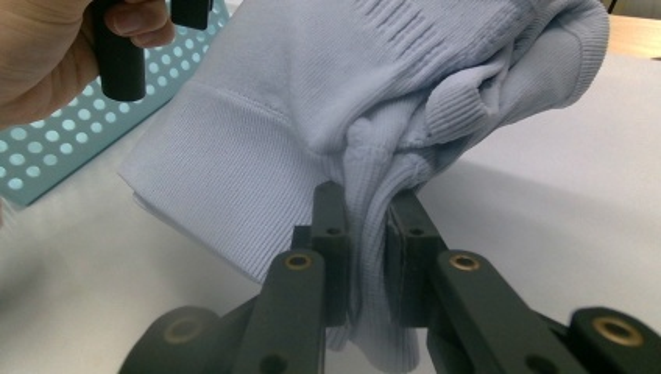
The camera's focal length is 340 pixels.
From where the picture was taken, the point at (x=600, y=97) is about 25 cm away.
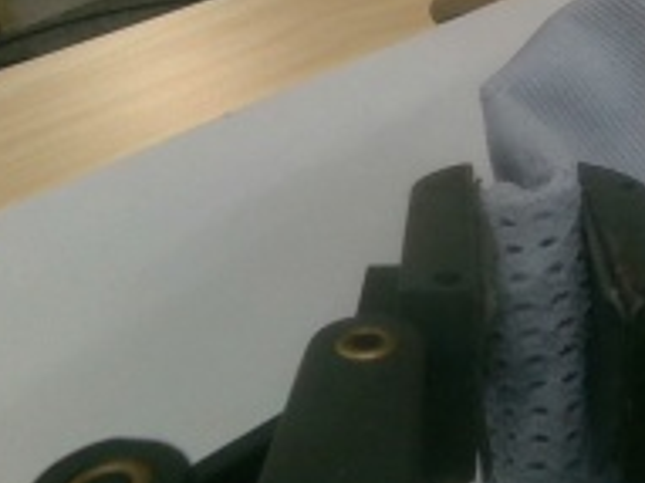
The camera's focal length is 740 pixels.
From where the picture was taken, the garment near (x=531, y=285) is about 9 cm away.
